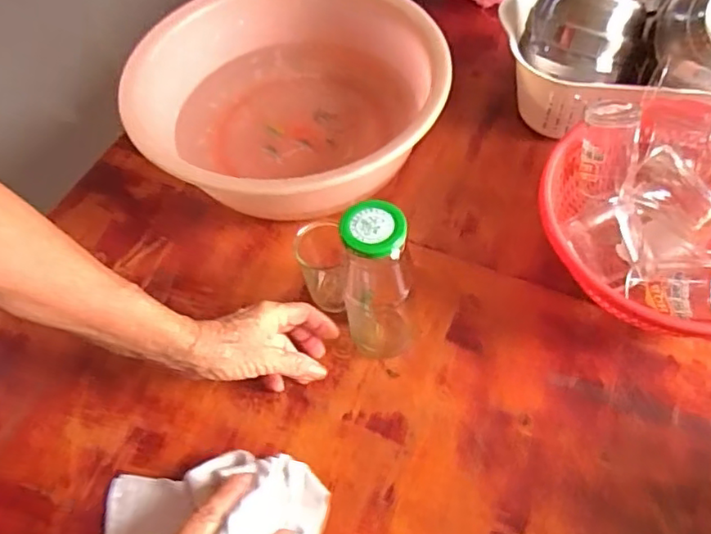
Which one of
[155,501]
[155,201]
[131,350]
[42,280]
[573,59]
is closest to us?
[42,280]

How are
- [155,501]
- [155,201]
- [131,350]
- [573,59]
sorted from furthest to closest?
[155,201], [573,59], [155,501], [131,350]

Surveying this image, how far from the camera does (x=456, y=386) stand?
1.771 ft

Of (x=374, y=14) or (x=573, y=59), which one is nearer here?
(x=573, y=59)

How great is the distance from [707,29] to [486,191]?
258mm

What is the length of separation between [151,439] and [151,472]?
0.106ft

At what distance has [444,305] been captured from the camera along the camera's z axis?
0.585m

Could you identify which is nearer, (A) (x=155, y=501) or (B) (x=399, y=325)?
(A) (x=155, y=501)

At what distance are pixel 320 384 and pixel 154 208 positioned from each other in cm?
30.1

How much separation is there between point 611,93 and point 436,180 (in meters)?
0.200

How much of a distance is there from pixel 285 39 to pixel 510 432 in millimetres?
547

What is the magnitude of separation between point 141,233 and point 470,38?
0.496m

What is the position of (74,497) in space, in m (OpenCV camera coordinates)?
(-0.236, 0.195, 0.519)

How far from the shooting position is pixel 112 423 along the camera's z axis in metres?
0.554

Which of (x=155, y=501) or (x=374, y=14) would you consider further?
(x=374, y=14)

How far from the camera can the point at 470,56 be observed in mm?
805

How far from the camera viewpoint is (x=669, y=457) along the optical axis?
1.593ft

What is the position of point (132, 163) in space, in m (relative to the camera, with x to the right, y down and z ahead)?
(-0.261, -0.120, 0.751)

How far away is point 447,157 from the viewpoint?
699mm

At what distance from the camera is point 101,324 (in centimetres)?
43.2

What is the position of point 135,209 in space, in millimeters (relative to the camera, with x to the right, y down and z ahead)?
(-243, -63, 705)

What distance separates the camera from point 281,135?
0.721 metres

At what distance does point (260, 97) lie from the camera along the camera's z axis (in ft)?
2.475
